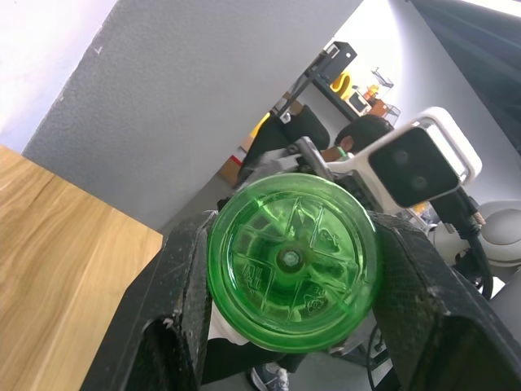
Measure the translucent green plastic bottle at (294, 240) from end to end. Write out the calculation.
Actual size: about 4.5 cm
Edges: (294, 173), (294, 352)
Size in pixels = 352 - 173 = 179 px
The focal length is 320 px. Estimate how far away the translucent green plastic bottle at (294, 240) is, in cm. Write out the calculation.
Depth = focal length * actual size / size in pixels = 320 * 4.5 / 179 = 8.0 cm
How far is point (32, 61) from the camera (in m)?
0.429
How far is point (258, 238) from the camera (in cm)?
8.7
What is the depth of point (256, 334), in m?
0.079
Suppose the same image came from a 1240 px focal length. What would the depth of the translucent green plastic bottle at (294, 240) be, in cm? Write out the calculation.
Depth = focal length * actual size / size in pixels = 1240 * 4.5 / 179 = 31.2 cm
